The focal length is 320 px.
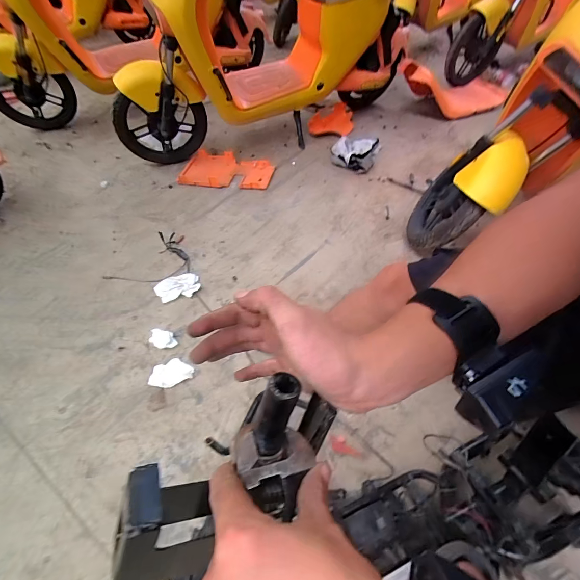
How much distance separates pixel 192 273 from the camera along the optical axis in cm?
108.6

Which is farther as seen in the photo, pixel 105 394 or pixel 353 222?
pixel 353 222

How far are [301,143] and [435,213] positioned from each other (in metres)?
0.839

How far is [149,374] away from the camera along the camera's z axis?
880 millimetres

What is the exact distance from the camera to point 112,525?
67.7 cm

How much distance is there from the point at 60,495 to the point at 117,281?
2.047 ft

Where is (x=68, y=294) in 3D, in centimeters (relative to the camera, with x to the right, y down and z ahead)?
(-74.2, 1.5, 106.7)

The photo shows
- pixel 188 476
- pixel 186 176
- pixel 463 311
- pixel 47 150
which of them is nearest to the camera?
pixel 463 311

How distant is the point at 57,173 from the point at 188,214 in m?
0.741

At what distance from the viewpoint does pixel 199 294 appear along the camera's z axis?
1036 millimetres

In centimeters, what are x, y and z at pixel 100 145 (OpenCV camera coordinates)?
(-96.2, -73.2, 161.4)

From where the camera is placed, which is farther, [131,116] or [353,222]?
[131,116]

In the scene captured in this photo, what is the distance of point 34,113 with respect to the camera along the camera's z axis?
63.59 inches

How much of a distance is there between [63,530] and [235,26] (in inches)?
89.75

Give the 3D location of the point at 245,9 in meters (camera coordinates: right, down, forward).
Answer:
(-0.245, -1.560, 1.771)

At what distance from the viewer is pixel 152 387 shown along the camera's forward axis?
0.859 metres

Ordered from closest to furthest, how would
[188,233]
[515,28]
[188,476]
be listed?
[188,476]
[188,233]
[515,28]

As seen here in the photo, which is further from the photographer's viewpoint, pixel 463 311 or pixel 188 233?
pixel 188 233

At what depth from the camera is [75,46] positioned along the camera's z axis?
4.913 feet

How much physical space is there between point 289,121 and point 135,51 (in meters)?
0.918

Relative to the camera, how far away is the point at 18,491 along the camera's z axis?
0.724 metres

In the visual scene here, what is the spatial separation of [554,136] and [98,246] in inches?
58.42

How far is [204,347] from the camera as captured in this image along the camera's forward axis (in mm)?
273
